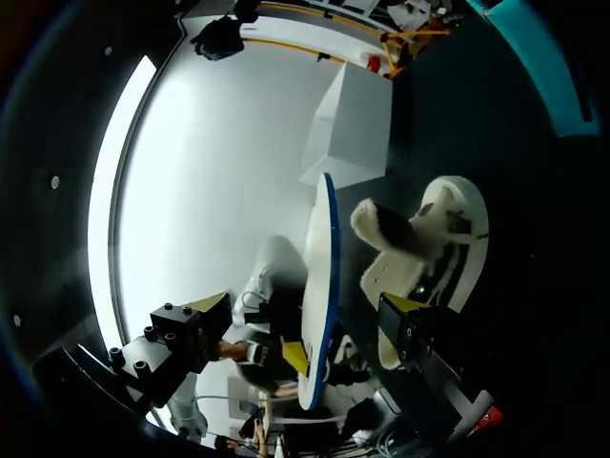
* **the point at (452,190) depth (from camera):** 7 inches.
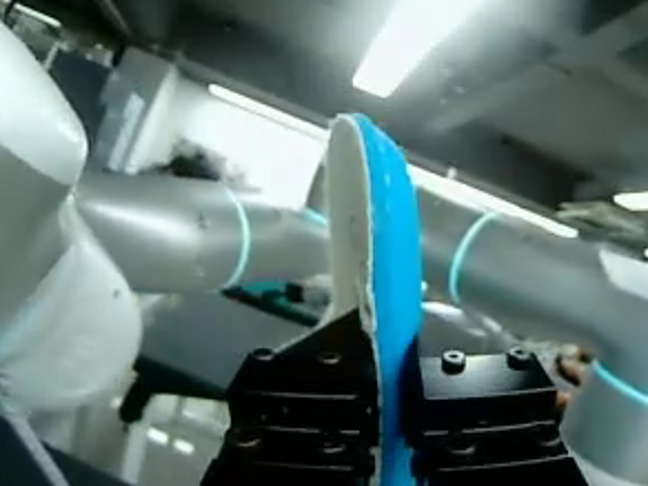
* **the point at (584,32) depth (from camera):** 80 inches.
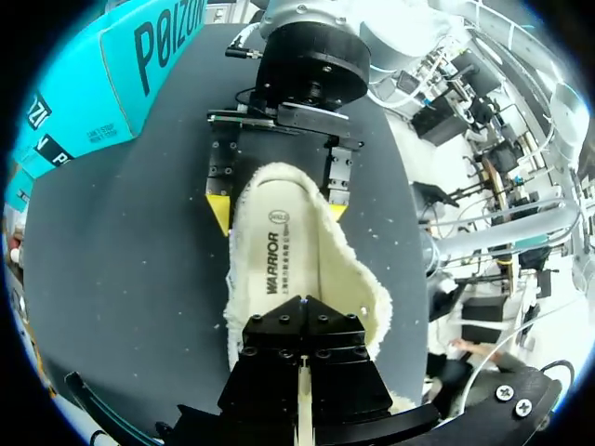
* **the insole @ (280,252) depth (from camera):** 6 inches.
